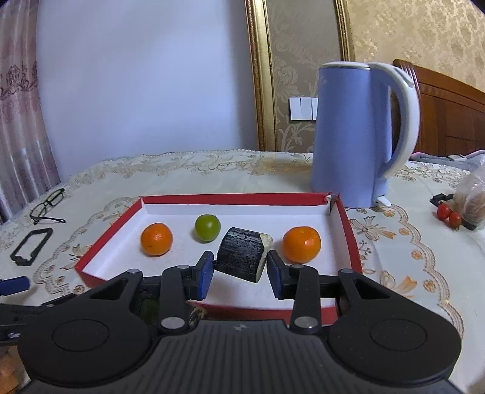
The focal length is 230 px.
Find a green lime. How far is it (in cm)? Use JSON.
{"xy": [208, 228], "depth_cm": 28.5}
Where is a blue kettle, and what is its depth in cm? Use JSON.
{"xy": [358, 136], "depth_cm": 29.1}
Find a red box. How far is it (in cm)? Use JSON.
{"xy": [349, 230], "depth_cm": 23.9}
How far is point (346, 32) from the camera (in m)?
0.624
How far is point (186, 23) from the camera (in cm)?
72.9
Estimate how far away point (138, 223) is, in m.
0.354
